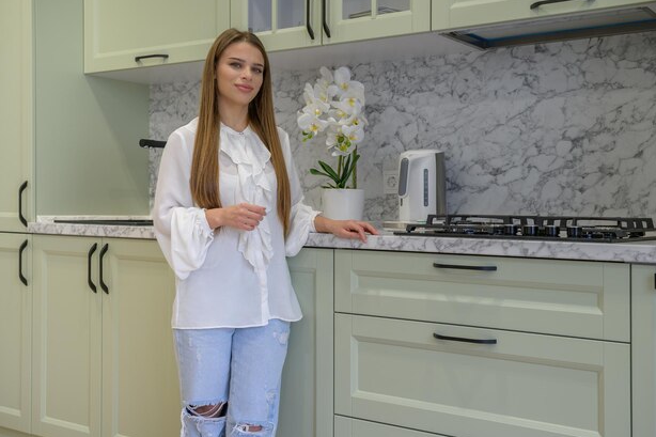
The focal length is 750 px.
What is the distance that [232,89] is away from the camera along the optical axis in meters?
2.01

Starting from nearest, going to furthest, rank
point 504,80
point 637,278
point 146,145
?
1. point 637,278
2. point 504,80
3. point 146,145

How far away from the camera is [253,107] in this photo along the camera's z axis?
2120 mm

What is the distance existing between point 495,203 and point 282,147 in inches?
29.1

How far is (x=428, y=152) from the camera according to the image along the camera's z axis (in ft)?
7.77

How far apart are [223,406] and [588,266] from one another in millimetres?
1044

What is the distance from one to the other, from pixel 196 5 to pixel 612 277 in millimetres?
1741

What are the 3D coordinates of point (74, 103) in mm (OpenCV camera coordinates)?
(-996, -453, 2959)

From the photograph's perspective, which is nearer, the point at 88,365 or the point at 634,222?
the point at 634,222

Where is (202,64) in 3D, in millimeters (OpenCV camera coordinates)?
(-459, -563, 2758)

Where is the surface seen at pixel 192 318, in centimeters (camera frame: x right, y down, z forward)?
(-35, 26, 198)

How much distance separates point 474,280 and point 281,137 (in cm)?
71

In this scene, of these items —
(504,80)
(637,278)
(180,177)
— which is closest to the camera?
(637,278)

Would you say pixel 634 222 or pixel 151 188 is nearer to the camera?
pixel 634 222

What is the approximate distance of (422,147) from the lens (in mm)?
2590

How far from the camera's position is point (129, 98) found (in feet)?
10.5

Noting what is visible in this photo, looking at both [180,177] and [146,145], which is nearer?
[180,177]

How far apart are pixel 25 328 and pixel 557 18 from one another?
7.00ft

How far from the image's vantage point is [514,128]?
2419 mm

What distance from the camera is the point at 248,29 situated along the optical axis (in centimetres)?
258

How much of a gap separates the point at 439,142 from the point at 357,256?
2.27ft

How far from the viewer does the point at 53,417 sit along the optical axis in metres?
2.73

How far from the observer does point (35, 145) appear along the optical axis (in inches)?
111
